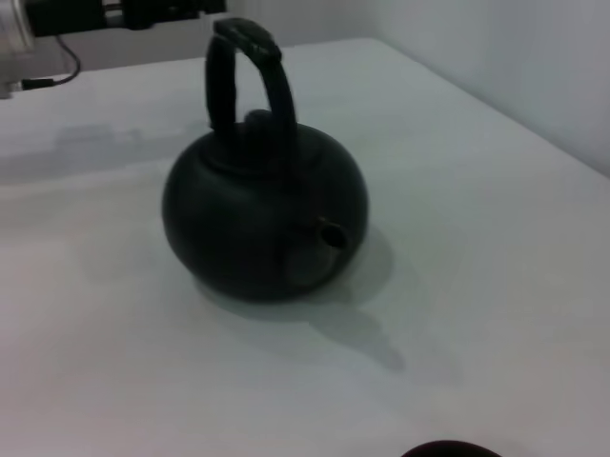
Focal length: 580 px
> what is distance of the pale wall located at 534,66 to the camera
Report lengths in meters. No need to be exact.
0.54 meters.
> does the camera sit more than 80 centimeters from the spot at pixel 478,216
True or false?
false
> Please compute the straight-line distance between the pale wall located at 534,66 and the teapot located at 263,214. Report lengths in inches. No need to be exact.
Somewhere around 14 inches.
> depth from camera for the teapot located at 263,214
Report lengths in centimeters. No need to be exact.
Looks like 31 centimeters.
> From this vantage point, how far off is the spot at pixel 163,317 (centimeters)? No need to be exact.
I'd say 36 centimeters.
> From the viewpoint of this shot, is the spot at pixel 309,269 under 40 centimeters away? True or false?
true
